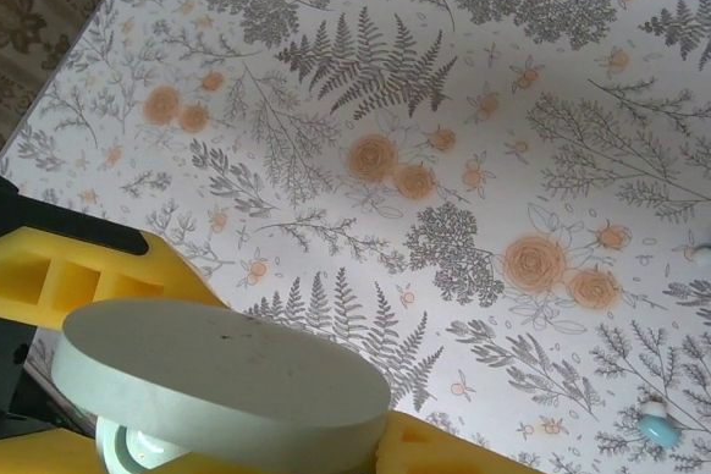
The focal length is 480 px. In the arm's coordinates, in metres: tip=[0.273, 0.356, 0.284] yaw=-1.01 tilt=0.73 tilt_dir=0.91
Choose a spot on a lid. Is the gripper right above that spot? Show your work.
Lid: at (229, 385)
Where the gripper would land: (433, 387)
Gap right in the image ≈ -0.008 m
Gap up in the image ≈ 0.011 m
Image right, in the arm's axes = (cos(yaw), sin(yaw)) = (cos(-1.01), sin(-1.01)) = (0.532, -0.847)
Image up, in the arm's axes = (-sin(yaw), cos(yaw)) = (0.847, 0.532)
Move = gap right × image right + gap up × image up = -0.008 × (0.532, -0.847) + 0.011 × (0.847, 0.532) = (0.005, 0.013) m
New position = tip + move = (0.273, 0.356) + (0.005, 0.013) = (0.278, 0.369) m
Length of the move = √(0.005² + 0.013²) = 0.014 m
Lined up (within 0.02 m)? 0.014 < 0.02, so yes
